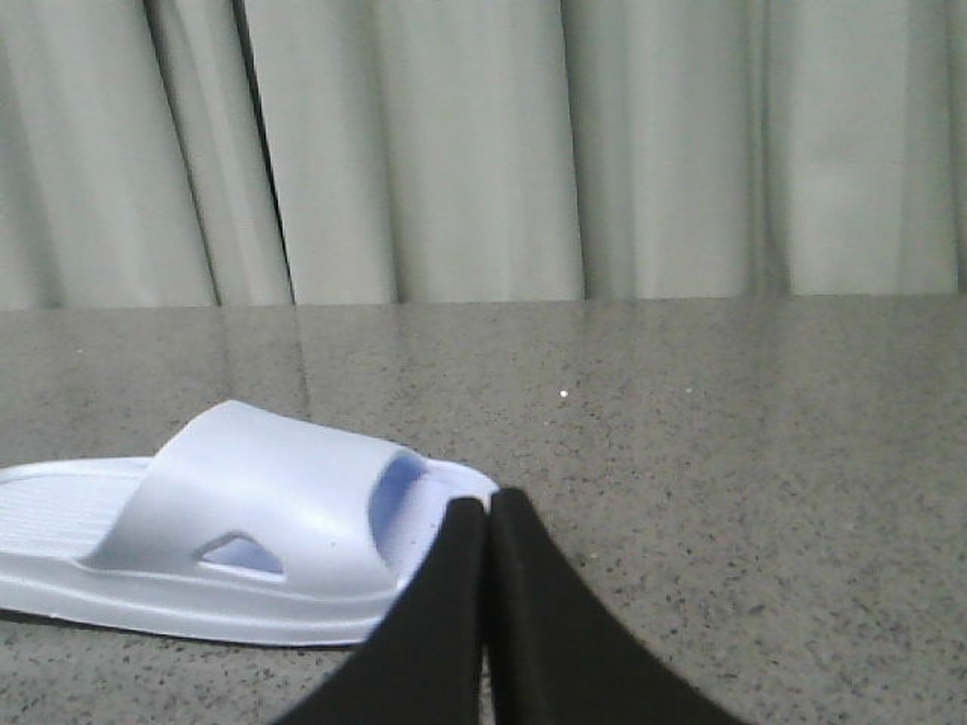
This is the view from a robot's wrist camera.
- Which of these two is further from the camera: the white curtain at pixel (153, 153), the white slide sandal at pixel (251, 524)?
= white curtain
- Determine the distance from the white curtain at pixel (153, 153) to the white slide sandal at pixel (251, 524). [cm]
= 51.1
